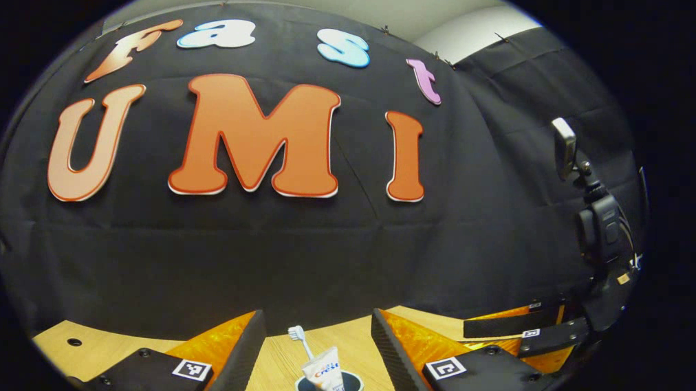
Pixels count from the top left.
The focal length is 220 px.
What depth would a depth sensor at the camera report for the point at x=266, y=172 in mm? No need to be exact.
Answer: 451 mm.
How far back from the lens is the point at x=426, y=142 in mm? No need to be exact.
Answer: 760 mm.
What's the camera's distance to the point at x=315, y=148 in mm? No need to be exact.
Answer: 513 mm.
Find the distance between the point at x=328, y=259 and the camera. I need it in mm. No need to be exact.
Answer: 524 mm.
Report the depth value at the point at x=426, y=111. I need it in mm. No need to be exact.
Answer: 789 mm.
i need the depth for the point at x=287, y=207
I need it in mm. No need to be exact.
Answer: 476 mm.
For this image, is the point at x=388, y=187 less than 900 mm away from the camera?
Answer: Yes.
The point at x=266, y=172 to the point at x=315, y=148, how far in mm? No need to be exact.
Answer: 138 mm.
